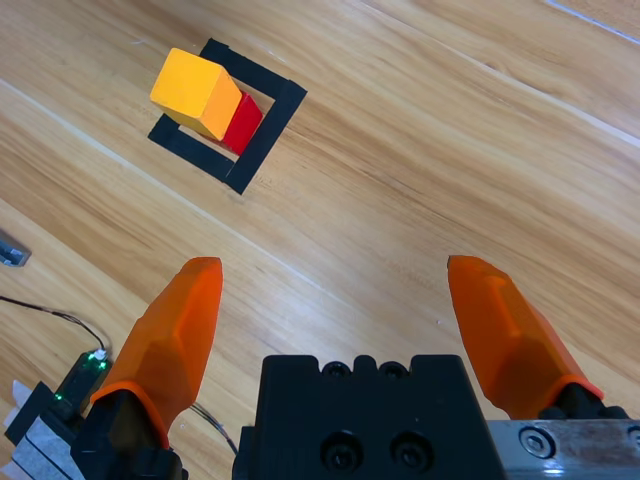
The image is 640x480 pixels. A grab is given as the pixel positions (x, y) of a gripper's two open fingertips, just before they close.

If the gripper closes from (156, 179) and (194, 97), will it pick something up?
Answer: No

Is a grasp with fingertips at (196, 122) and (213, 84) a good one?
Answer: No

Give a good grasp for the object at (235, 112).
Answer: [[181, 149], [228, 58]]

